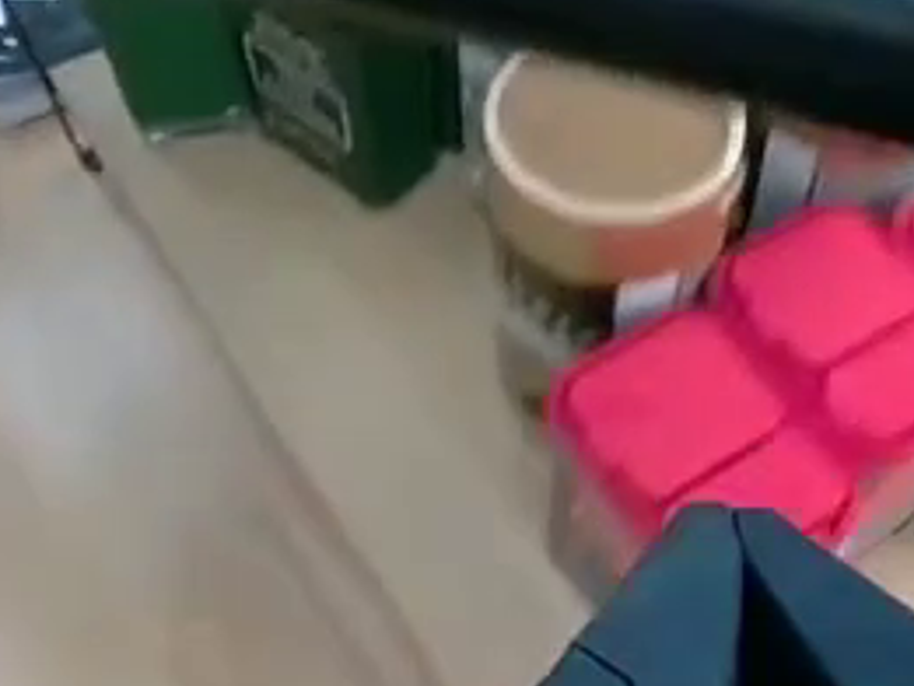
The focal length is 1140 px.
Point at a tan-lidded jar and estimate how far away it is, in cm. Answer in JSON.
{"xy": [618, 148], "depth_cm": 25.0}
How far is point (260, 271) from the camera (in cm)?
35.9
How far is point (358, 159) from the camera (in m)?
0.349
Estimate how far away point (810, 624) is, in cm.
7.8
